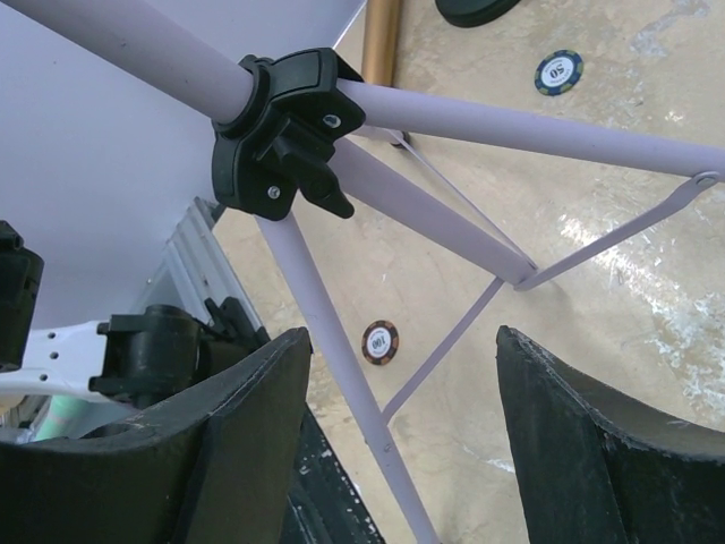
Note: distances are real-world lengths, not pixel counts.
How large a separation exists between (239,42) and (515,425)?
61.3 cm

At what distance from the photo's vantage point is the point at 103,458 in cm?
5.1

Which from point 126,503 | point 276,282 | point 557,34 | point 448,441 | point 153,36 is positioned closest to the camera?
point 126,503

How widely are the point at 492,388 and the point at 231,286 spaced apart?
36.0 centimetres

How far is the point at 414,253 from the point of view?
44.1 cm

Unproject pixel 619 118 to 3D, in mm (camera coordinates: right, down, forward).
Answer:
(189, -113, 347)

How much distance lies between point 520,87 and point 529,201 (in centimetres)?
10.7

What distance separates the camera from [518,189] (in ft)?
1.27

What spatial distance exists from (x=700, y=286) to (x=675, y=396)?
0.07 meters

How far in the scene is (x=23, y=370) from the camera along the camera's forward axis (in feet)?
1.33

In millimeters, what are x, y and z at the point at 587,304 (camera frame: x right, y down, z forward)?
(156, 22, 328)

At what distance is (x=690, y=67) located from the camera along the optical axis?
32.2 centimetres

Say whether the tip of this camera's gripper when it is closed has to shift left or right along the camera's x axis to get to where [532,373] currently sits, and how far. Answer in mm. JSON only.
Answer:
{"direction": "right", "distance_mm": 27}

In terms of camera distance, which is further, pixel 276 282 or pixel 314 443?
pixel 276 282

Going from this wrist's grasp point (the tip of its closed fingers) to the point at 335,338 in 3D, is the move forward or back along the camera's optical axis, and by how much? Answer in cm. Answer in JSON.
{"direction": "forward", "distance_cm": 7.2}

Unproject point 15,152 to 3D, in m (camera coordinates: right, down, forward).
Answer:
(-0.382, -0.132, 0.575)

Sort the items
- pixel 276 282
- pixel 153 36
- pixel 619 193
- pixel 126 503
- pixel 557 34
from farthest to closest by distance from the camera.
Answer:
pixel 276 282 > pixel 557 34 > pixel 619 193 > pixel 153 36 > pixel 126 503

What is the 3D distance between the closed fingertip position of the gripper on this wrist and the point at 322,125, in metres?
0.09

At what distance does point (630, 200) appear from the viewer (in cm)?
32.7

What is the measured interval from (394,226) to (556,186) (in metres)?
0.15

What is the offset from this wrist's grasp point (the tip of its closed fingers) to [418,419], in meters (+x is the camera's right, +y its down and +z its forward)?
(0.035, 0.091, 0.246)

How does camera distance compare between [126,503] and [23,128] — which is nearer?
[126,503]

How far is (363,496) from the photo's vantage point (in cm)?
40.7

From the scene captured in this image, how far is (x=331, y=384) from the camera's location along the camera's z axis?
465mm

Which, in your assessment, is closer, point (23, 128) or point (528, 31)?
point (528, 31)

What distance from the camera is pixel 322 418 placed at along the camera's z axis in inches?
18.13

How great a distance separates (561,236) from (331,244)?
0.792ft
